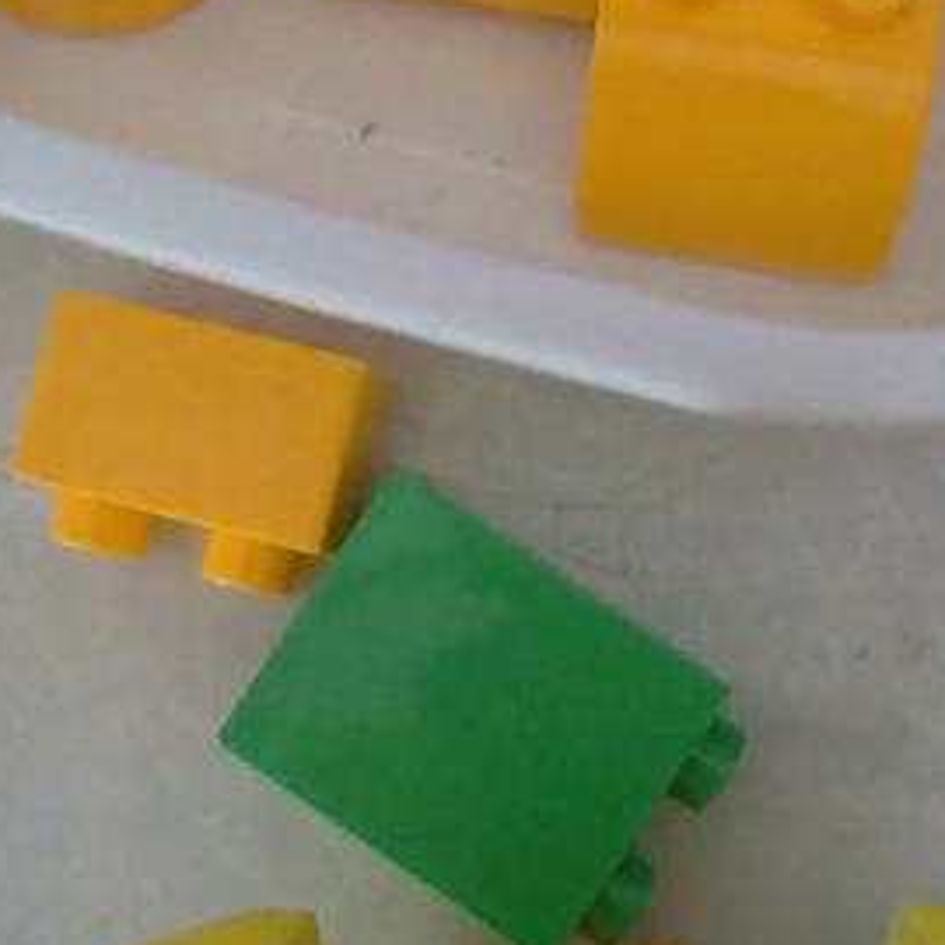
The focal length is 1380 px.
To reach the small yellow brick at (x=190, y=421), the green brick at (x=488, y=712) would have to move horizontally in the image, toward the left.
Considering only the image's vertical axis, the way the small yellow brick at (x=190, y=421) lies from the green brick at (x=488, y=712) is up.
